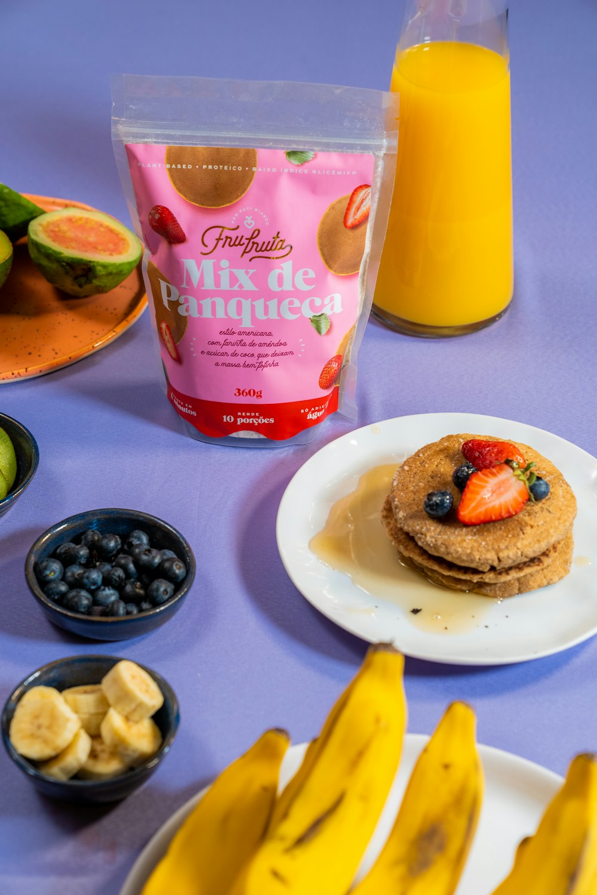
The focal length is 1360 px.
Camera-wise, the blue ceramic bowl at (x=123, y=530) or the guava half at (x=82, y=250), which is closer?
the blue ceramic bowl
Check whether the width of the guava half at (x=82, y=250) is under 4 cm.
no
Compared to 30 cm, is the pink pancake mix pouch at (x=258, y=244) wider?
no
Determine the length of the pink pancake mix pouch at (x=258, y=244).
22.0 cm
